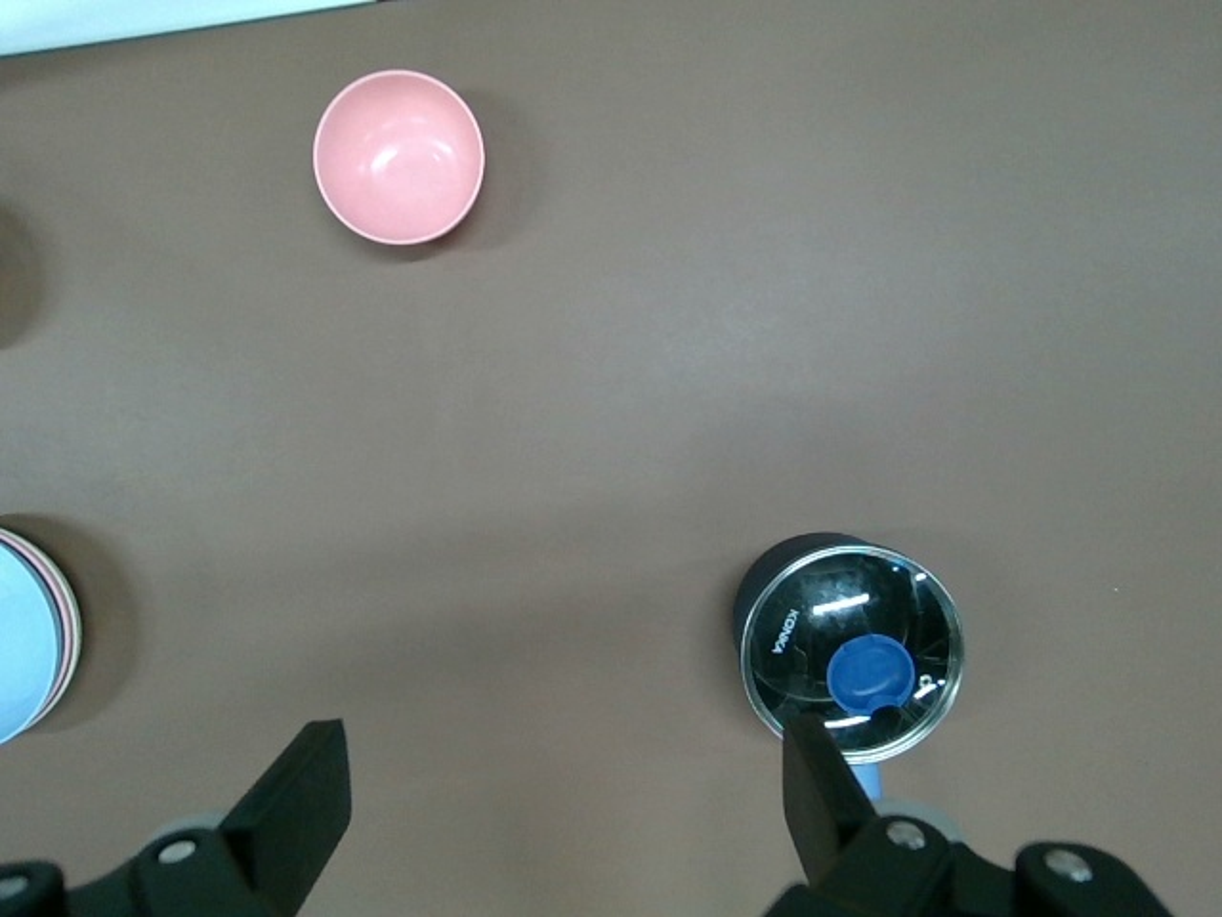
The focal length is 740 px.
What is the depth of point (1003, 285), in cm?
63.0
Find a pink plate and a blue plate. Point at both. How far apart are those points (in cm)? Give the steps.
Pink plate: at (396, 142), depth: about 62.3 cm
Blue plate: at (31, 640), depth: about 63.4 cm
Offset across the image: about 53.3 cm
Depth offset = 63.4 - 62.3 = 1.1 cm
Distance = sqrt(offset across the image^2 + depth offset^2) = sqrt(53.3^2 + 1.1^2) = 53.3 cm
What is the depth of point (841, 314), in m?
0.635
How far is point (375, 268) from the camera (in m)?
0.643
